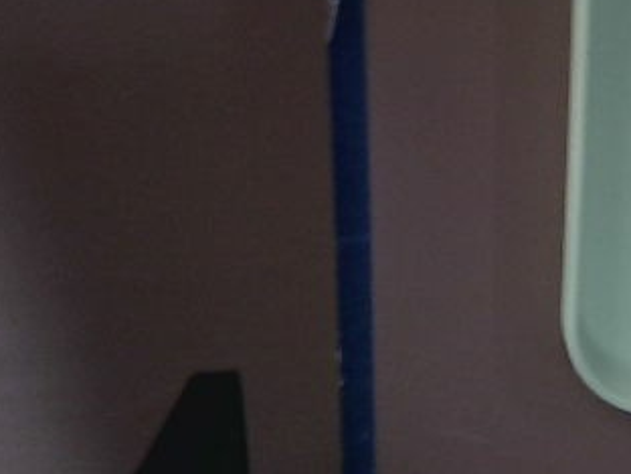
estimated depth of the spot at [233, 264] = 24.6 centimetres.
the spot at [1, 163] z distance from camera = 23.2 centimetres.
distance between the spot at [233, 264] and the spot at [514, 248] = 7.4 centimetres.
the spot at [514, 248] distance to camera = 25.1 centimetres.
depth to the spot at [488, 132] = 23.7 centimetres.
